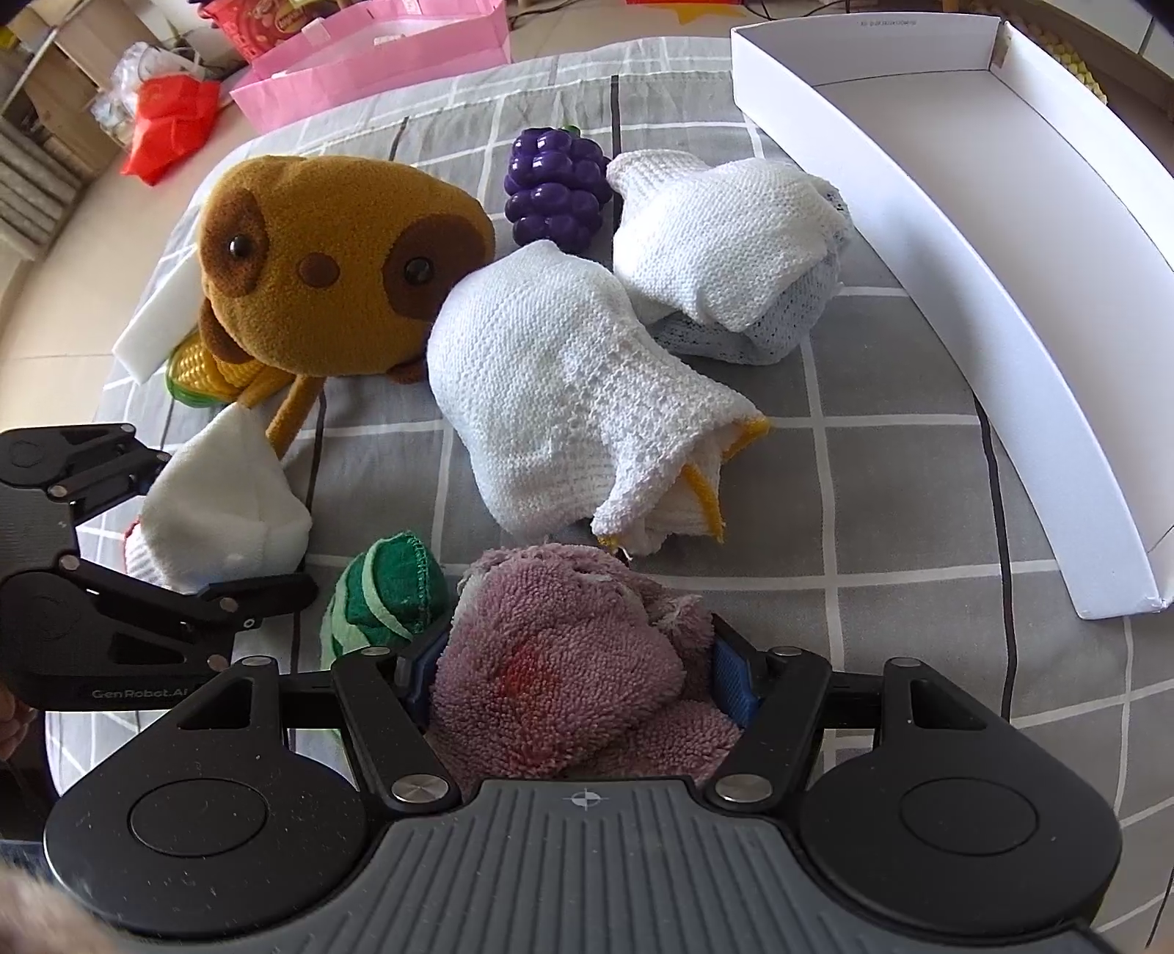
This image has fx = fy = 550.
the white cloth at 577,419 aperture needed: 66 millimeters
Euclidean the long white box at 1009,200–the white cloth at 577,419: 251 millimeters
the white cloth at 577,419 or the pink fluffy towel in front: the pink fluffy towel
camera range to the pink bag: 283 millimeters
